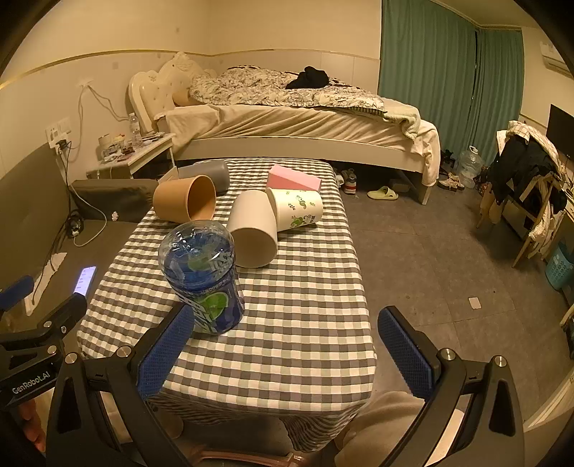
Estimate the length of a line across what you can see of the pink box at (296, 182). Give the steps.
Physical span ≈ 9.6 cm
Edge pixels: (268, 174), (319, 189)
Span in the image = sqrt((319 - 268)^2 + (189 - 174)^2) = 53 px
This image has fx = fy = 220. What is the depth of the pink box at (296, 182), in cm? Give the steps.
Depth = focal length * physical span / span in the image = 220 * 9.6 / 53 = 39.8 cm
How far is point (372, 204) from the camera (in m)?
1.383
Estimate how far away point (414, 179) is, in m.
1.517
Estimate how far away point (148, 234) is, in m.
0.343
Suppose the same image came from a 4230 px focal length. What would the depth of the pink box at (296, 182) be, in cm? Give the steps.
Depth = focal length * physical span / span in the image = 4230 * 9.6 / 53 = 766.2 cm
